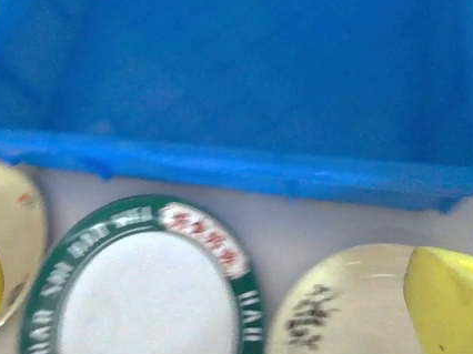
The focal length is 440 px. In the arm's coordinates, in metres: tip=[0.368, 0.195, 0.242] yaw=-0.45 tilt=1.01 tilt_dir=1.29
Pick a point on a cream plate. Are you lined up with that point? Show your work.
Cream plate: at (344, 319)
Spot straight below the gripper: (287, 329)
Gap right in the picture: about 0.035 m
Gap up in the picture: about 0.007 m
Picture right, in the arm's axes = (cos(yaw), sin(yaw)) = (cos(-0.45), sin(-0.45)) = (0.900, -0.435)
Picture up, in the arm's axes = (-sin(yaw), cos(yaw)) = (0.435, 0.900)
Move = gap right * picture right + gap up * picture up = 0.035 * (0.900, -0.435) + 0.007 * (0.435, 0.900) = (0.035, -0.009) m
New position = tip + move = (0.368, 0.195) + (0.035, -0.009) = (0.403, 0.186) m
Length of the move = sqrt(0.035^2 + (-0.009)^2) = 0.036 m
Lined up (within 0.02 m)? 0.036 >= 0.02, so no
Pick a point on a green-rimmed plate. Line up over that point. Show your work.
Green-rimmed plate: at (139, 296)
Spot straight below the gripper: (287, 329)
Gap right in the picture: about -0.104 m
Gap up in the picture: about 0.023 m
Picture right, in the arm's axes = (cos(yaw), sin(yaw)) = (cos(-0.45), sin(-0.45)) = (0.900, -0.435)
Picture up, in the arm's axes = (-sin(yaw), cos(yaw)) = (0.435, 0.900)
Move = gap right * picture right + gap up * picture up = -0.104 * (0.900, -0.435) + 0.023 * (0.435, 0.900) = (-0.084, 0.066) m
New position = tip + move = (0.368, 0.195) + (-0.084, 0.066) = (0.284, 0.261) m
Length of the move = sqrt((-0.084)^2 + 0.066^2) = 0.107 m
Lined up already (within 0.02 m)? 0.107 >= 0.02, so no
